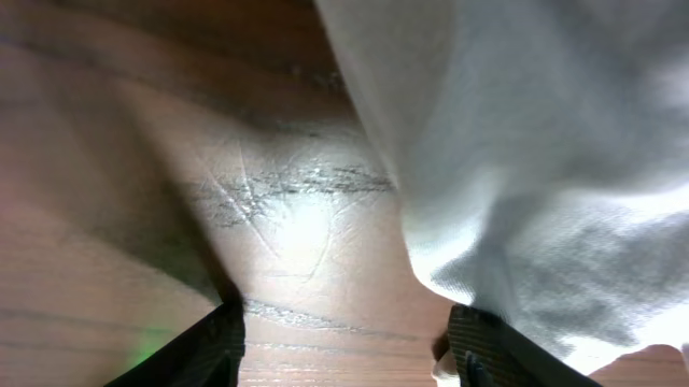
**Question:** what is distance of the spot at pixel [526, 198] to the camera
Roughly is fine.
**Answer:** The depth is 0.07 m.

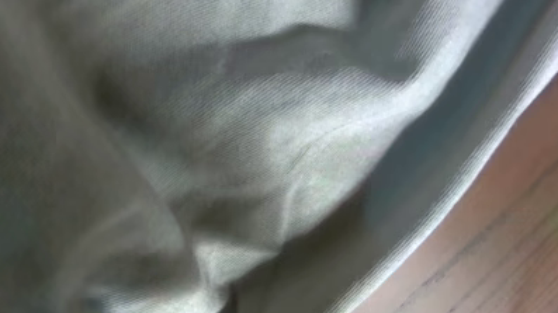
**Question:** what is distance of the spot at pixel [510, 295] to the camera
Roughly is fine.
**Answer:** The depth is 0.18 m.

